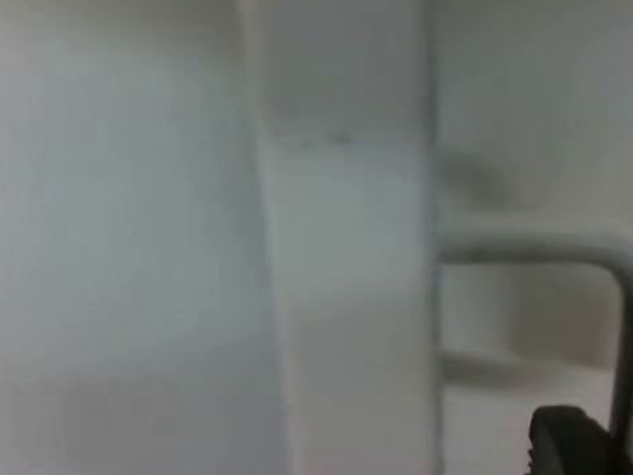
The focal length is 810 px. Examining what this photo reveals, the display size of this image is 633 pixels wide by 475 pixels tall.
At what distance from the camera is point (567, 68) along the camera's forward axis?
116mm

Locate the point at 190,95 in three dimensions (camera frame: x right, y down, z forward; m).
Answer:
(-0.020, -0.022, 0.128)

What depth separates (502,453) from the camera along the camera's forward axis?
0.472ft

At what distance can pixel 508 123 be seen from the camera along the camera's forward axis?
0.120 meters

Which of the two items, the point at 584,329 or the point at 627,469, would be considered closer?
the point at 627,469

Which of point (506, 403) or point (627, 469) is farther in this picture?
point (506, 403)

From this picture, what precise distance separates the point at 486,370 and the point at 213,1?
7.4cm

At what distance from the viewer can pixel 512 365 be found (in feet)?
0.448

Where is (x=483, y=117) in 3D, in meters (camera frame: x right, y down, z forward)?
(0.024, -0.017, 0.121)

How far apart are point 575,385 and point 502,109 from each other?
0.048m

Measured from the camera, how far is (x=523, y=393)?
0.453 ft

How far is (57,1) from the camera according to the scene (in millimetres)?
126

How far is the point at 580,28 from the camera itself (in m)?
0.113

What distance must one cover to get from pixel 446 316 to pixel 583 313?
0.069ft

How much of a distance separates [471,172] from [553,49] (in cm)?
2.1

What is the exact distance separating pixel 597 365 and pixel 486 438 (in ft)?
0.077

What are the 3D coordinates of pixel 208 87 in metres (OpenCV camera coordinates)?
(-0.017, -0.023, 0.127)

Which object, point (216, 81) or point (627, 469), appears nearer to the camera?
point (627, 469)

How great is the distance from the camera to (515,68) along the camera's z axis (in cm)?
11.7

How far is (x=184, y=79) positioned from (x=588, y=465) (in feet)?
0.260

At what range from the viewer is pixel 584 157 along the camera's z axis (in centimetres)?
12.0
